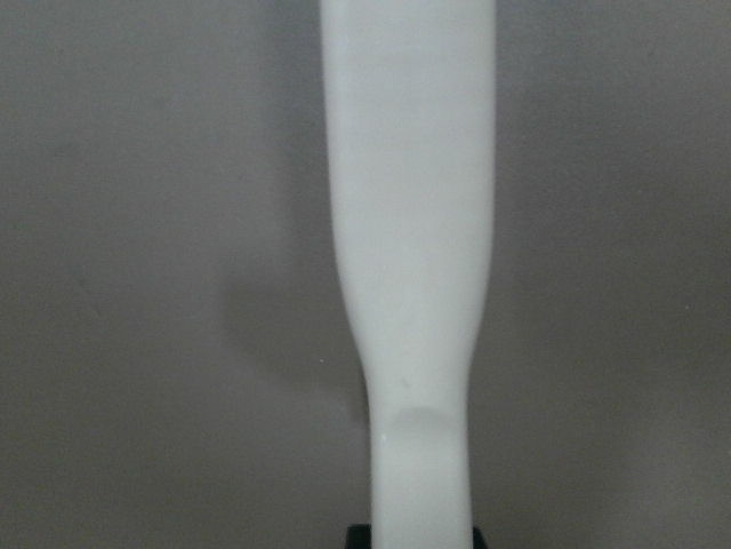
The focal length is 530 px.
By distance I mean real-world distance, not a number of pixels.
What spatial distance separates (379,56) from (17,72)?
18.7cm

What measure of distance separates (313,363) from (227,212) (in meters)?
0.073

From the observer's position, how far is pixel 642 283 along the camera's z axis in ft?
0.686

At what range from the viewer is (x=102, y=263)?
0.231 meters

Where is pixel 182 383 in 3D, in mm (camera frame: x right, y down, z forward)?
(-81, 49, 232)

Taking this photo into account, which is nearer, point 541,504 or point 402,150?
point 402,150

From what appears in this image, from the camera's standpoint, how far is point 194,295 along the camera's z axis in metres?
0.228

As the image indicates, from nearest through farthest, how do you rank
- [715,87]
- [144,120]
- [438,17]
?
[438,17] < [715,87] < [144,120]

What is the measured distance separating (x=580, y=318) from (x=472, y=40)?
127 mm

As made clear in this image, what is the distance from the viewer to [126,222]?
228 millimetres

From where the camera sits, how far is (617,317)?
8.31 inches

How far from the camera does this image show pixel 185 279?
228 millimetres

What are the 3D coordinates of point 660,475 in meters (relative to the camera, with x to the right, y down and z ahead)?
(0.119, 0.082, 0.214)

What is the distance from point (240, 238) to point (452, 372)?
124 millimetres

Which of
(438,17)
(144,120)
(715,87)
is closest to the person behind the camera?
(438,17)

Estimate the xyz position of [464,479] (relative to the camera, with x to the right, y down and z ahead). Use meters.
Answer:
(0.025, 0.054, 0.138)

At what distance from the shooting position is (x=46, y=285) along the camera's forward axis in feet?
0.769

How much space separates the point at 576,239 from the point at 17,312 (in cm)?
24.4

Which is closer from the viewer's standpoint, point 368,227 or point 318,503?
point 368,227

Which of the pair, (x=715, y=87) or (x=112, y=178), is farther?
(x=112, y=178)

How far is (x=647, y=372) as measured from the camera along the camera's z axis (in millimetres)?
211

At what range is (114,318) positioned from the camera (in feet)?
0.763

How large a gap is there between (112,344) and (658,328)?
0.754ft
